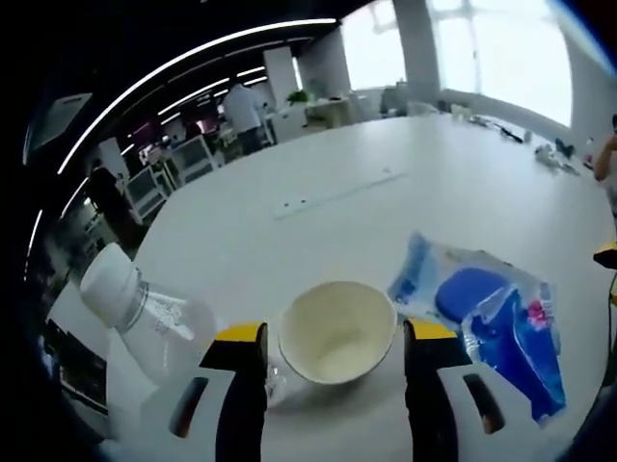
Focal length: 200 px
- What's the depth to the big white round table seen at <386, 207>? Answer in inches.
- 13.0 inches
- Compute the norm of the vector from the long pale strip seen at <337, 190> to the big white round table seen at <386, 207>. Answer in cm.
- 11.4 centimetres
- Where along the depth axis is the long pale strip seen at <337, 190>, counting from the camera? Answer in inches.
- 15.8 inches
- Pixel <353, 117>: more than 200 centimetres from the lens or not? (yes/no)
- Yes
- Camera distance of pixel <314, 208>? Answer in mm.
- 365 millimetres
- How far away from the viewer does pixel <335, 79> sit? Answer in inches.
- 143.9 inches
